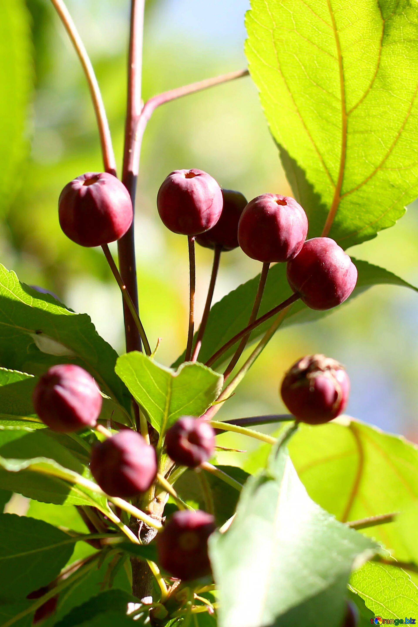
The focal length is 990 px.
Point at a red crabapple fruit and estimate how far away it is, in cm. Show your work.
Location: (316, 389)
Edge pixels: (299, 419), (332, 359)
Span in the image = sqrt((332 - 299)^2 + (419 - 359)^2) = 68 px
Actual span ≈ 1.3 cm
Distance = focal length * actual span / span in the image = 990 * 1.3 / 68 = 18.9 cm
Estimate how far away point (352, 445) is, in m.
0.270
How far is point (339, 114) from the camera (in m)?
0.218
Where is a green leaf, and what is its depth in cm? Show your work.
Location: (272, 296)
Edge pixels: (174, 364), (390, 272)
Span in the image = sqrt((390 - 174)^2 + (364 - 272)^2) = 235 px
Actual span ≈ 5.4 cm
Distance = focal length * actual span / span in the image = 990 * 5.4 / 235 = 22.7 cm
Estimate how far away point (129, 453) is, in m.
0.164
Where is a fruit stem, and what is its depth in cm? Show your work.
Location: (191, 299)
Edge pixels: (189, 360), (192, 236)
Span in the image = sqrt((192 - 189)^2 + (360 - 236)^2) = 124 px
Actual span ≈ 2.5 cm
Distance = focal length * actual span / span in the image = 990 * 2.5 / 124 = 20.0 cm
